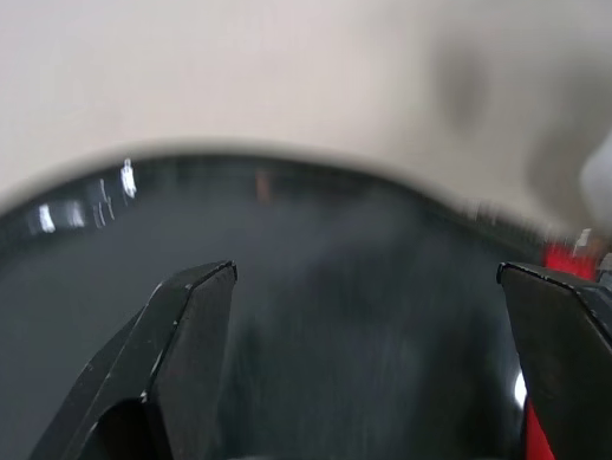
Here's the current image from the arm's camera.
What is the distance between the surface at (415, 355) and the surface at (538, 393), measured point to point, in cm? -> Approximately 3.8cm.
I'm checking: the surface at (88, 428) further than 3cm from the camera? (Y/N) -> Y.
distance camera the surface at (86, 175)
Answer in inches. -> Approximately 7.0in.
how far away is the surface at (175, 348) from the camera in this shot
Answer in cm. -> Approximately 6.7cm.
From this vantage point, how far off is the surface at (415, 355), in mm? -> Approximately 117mm.
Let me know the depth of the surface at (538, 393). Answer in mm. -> Approximately 82mm.
